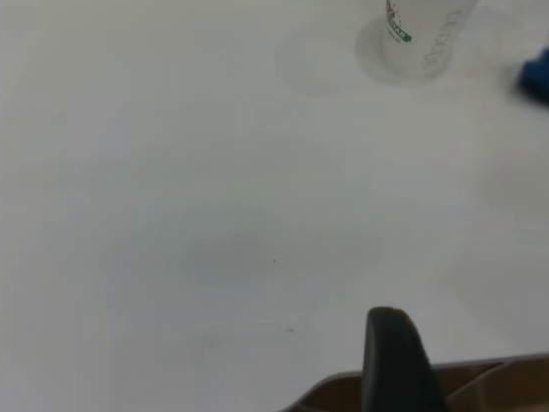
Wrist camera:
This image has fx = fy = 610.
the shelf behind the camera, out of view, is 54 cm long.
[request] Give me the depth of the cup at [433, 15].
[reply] 50.4 centimetres.
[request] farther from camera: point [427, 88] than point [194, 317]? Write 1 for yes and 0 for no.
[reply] 1
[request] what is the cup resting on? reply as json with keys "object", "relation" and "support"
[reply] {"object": "cup", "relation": "on", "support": "white surface"}
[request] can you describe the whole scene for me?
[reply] a mostly bare, pale surface fills the view, with a cup near the top right and a blurry blue thing at the right edge. at the bottom there's a dark gripper finger in front of something brown. a couple of tiny dark specks are visible on the surface.
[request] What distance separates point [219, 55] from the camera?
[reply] 60.7 centimetres.
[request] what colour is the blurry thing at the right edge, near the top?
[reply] dark blue
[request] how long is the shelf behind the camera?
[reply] 54 cm
